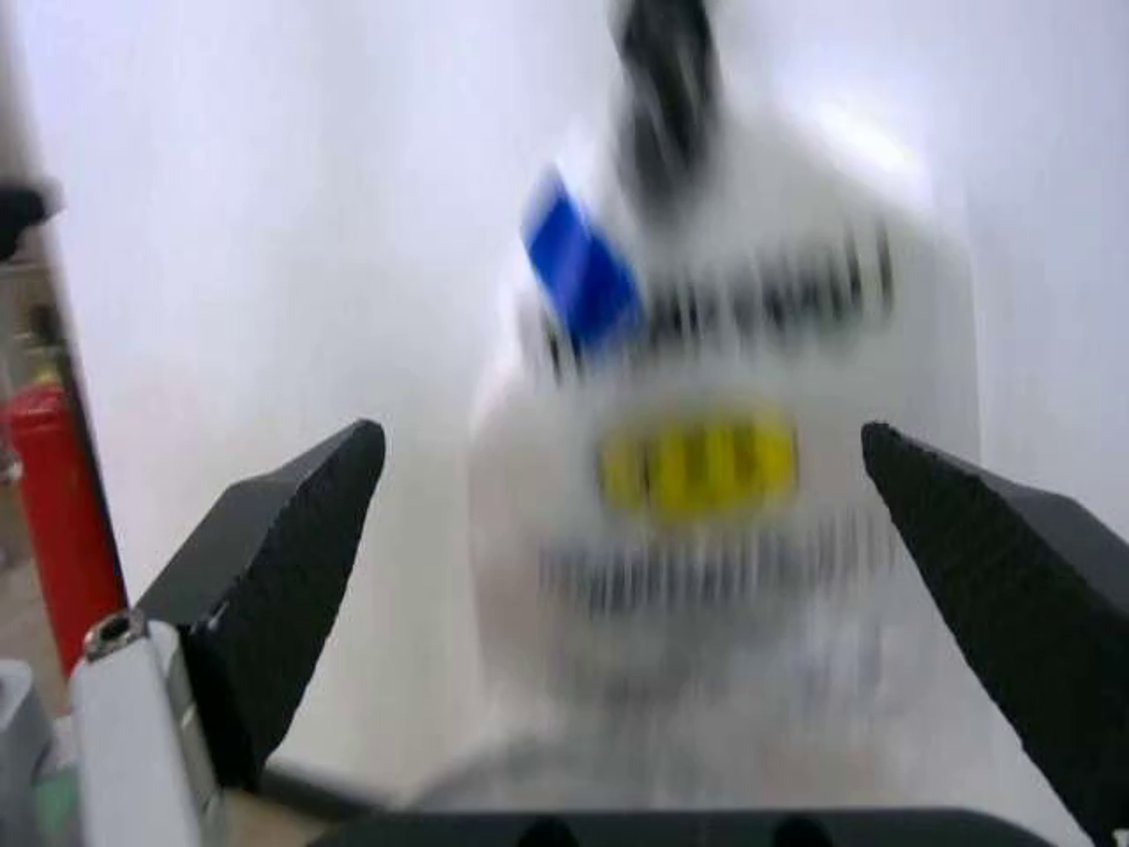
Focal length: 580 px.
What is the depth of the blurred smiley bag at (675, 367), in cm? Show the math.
Physical size ≈ 32.0 cm
Edges: (503, 329), (975, 434)
Apparent size = √((975 − 503)² + (434 − 329)²) = 484 px
Depth = focal length × physical size ÷ apparent size = 580 × 32.0 ÷ 484 = 38.3 cm
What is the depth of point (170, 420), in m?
0.685
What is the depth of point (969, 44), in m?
0.337
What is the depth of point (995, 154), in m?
0.340
